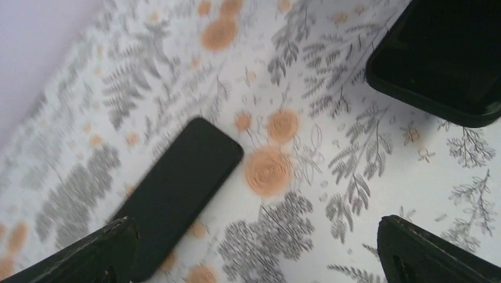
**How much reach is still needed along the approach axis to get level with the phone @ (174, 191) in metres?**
0.118

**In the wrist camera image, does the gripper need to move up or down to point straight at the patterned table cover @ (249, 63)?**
up

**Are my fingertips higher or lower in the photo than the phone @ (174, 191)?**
lower

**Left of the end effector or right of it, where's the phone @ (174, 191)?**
left

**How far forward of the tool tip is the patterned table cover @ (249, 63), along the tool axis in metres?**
0.198

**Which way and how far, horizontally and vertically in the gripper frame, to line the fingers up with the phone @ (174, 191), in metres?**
left by 0.073; down by 0.068

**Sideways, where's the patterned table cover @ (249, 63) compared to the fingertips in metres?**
left by 0.007

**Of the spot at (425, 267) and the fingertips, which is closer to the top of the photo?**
the fingertips

